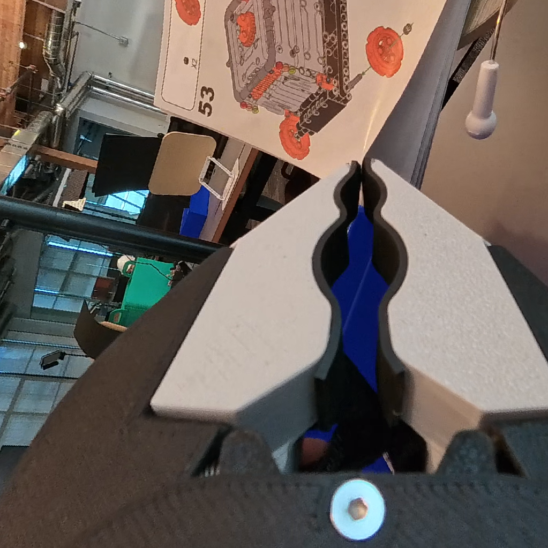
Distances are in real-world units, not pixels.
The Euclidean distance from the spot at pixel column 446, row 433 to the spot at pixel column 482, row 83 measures ten centimetres.
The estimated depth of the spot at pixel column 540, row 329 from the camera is seven centimetres.
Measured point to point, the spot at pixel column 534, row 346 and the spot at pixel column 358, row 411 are fourteen centimetres apart.
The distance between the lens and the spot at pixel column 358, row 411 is twenty centimetres.
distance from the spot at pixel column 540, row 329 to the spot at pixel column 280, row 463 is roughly five centimetres
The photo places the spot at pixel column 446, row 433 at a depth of seven centimetres.
